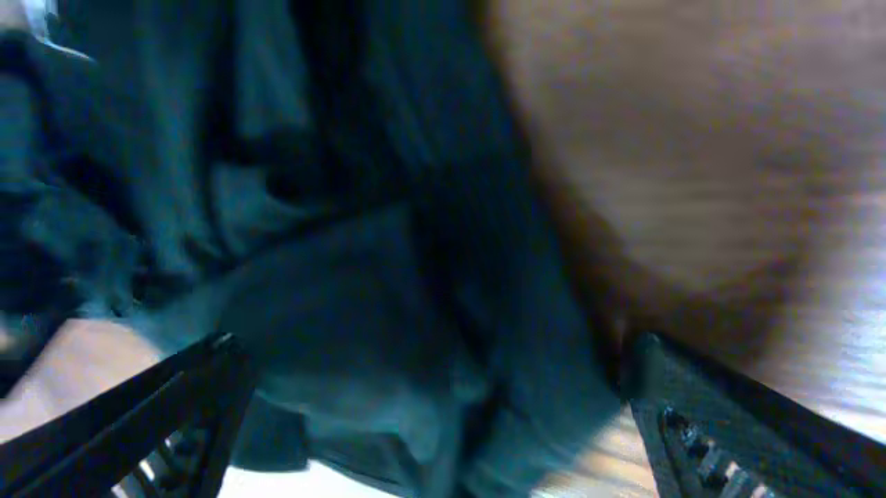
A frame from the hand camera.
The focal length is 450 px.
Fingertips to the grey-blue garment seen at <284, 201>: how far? About 6.5cm from the grey-blue garment seen at <284, 201>.
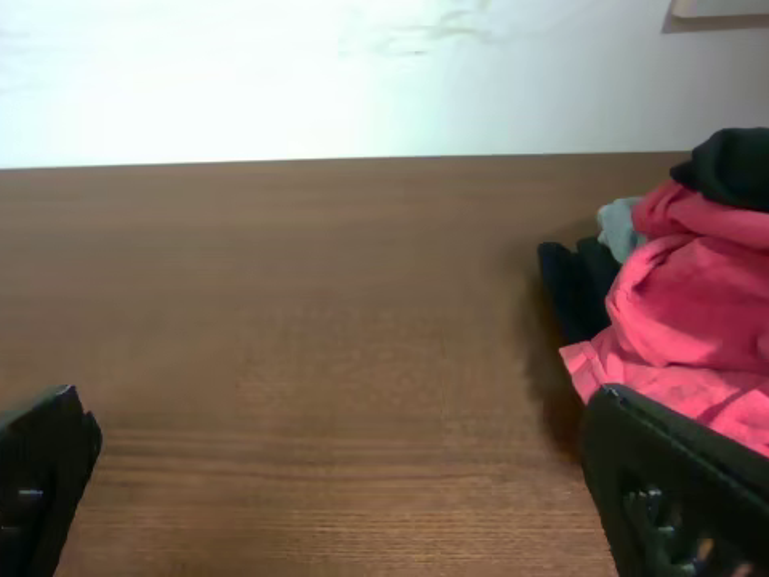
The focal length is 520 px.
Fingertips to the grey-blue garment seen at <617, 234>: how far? About 33.0cm from the grey-blue garment seen at <617, 234>.
